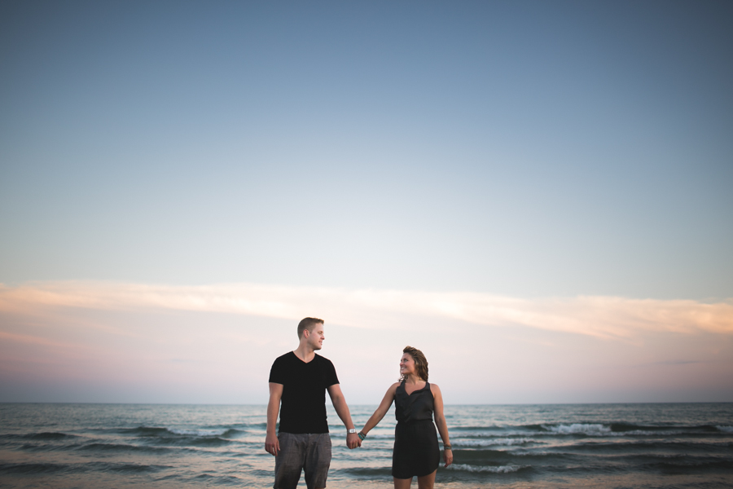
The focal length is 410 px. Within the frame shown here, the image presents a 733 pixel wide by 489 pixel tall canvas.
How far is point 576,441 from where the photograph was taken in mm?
19797

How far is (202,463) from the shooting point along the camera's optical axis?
45.5 feet

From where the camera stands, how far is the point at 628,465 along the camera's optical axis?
520 inches

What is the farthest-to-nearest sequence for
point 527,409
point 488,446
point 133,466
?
point 527,409
point 488,446
point 133,466

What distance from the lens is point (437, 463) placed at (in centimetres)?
468

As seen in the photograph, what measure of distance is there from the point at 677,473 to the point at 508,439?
1006 cm

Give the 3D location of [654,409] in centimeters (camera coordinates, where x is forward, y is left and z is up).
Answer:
(5416, -3771, -2160)

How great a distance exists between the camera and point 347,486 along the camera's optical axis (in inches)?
424

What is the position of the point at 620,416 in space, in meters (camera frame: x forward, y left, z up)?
(38.69, -23.74, -16.12)

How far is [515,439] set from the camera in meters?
21.3

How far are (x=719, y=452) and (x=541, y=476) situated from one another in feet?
32.1

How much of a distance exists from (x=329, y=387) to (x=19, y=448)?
59.6 ft

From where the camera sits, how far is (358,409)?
7575 centimetres

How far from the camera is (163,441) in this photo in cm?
1970

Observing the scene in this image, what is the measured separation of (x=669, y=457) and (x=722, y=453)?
311 centimetres

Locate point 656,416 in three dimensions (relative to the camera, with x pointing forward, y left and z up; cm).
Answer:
(3919, -2752, -1633)

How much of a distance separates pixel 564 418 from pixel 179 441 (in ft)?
110

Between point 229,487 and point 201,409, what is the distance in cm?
5290

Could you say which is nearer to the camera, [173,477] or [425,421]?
[425,421]

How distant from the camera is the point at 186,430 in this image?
2445 centimetres

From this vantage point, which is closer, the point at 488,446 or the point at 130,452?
the point at 130,452

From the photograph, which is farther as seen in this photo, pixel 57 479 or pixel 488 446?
pixel 488 446

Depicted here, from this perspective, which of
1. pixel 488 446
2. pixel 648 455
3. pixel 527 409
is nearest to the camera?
pixel 648 455
